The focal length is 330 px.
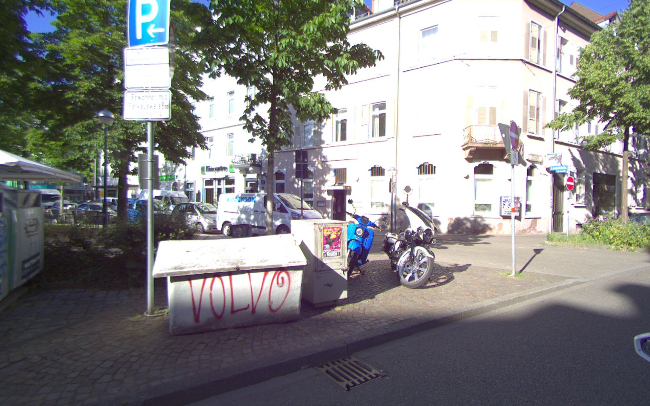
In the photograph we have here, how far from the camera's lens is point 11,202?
4258mm

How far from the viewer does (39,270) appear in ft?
17.5

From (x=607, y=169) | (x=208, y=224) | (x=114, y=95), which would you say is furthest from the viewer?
(x=607, y=169)

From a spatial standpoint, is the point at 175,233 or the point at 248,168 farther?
the point at 248,168

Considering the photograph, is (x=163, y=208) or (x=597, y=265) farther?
(x=597, y=265)

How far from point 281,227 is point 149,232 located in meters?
7.60

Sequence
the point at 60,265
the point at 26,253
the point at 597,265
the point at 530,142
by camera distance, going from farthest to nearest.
the point at 530,142 > the point at 597,265 > the point at 60,265 > the point at 26,253

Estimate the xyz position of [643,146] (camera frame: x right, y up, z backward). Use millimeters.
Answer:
(27202, 4893, -28669)

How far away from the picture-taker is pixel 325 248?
437 centimetres

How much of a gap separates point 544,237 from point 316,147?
15.3m

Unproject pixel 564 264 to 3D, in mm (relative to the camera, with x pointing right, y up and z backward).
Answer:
(6123, -1472, -8611)

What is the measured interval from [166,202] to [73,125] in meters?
9.80

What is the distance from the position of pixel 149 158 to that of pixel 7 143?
13.6m

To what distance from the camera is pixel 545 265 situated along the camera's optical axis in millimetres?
8568

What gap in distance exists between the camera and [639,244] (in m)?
12.7

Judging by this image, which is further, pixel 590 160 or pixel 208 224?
pixel 590 160

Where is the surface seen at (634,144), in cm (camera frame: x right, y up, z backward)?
(2599, 497, -2817)

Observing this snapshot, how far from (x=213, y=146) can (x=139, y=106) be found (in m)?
29.3

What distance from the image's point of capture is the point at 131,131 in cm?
1382

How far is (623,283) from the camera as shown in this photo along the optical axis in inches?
260

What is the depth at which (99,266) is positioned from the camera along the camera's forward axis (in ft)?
18.6

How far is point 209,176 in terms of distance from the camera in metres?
32.2

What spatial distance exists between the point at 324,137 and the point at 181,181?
61.1 ft
